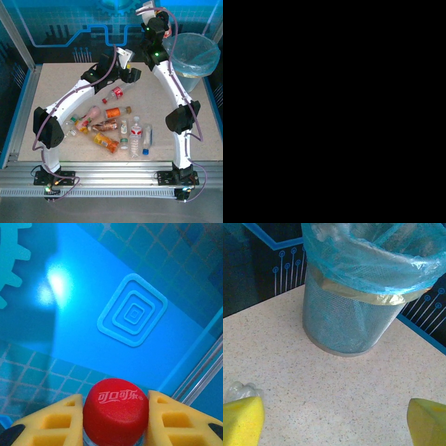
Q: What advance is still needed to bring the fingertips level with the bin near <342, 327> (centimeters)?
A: 31.0
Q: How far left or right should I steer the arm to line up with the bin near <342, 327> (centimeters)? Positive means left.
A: -1.5
